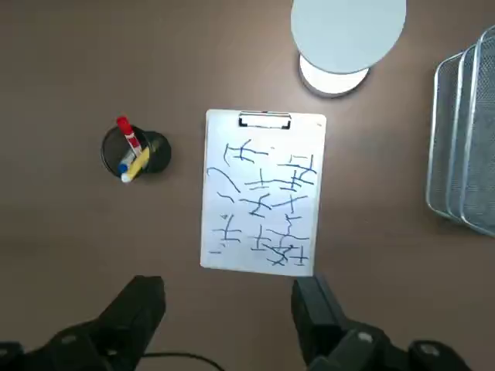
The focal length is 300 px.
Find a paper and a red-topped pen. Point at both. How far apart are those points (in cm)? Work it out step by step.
Paper: pixel (261, 182), depth ~ 56.6 cm
Red-topped pen: pixel (122, 123), depth ~ 46.4 cm
Gap across the image ~ 23.8 cm
Depth gap = 56.6 - 46.4 = 10.2 cm
Distance = sqrt(gap across the image**2 + depth gap**2) = sqrt(23.8**2 + 10.2**2) = 25.9 cm
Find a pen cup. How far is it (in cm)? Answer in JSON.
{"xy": [114, 148], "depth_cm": 50.9}
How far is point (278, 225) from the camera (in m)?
0.572
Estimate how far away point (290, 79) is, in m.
0.542
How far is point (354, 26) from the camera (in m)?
0.316
